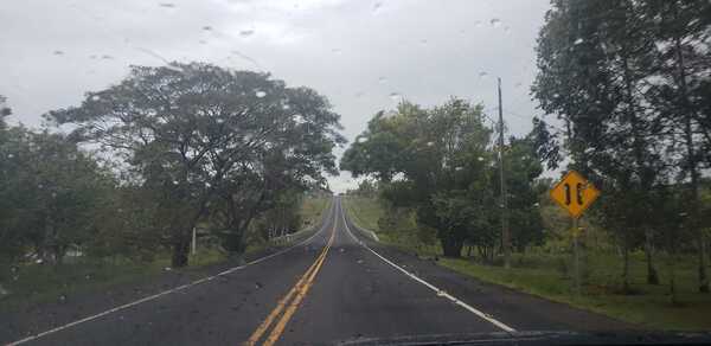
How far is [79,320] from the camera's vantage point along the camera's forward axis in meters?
10.7

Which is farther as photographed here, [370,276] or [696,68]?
[370,276]

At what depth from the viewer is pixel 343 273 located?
2141 centimetres

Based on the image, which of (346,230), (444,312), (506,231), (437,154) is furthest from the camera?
(346,230)

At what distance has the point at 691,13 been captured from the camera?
9289 mm

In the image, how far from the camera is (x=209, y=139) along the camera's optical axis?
95.5ft

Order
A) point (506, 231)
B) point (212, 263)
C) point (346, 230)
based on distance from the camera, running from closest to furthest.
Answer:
point (506, 231), point (212, 263), point (346, 230)

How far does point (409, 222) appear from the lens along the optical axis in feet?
164

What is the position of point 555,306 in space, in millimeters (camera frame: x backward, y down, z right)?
(-12148, 2522, 3777)

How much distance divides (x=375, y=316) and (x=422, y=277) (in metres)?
9.26

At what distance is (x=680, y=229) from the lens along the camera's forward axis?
1245cm

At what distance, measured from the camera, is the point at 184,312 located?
1145cm

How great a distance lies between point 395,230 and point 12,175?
3827cm

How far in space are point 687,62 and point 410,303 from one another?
6.36 metres

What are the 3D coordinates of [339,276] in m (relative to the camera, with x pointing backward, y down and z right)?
(-19.84, 3.20, -0.49)

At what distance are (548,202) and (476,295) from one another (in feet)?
94.0

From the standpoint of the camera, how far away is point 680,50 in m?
10.1

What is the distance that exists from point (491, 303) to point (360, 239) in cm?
4877

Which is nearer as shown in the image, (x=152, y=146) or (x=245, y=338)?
(x=245, y=338)

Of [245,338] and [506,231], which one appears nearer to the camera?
[245,338]

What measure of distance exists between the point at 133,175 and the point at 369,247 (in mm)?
24466

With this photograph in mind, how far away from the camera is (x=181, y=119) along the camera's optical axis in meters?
27.3

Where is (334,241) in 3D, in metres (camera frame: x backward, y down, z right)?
(-56.56, 6.00, -1.83)
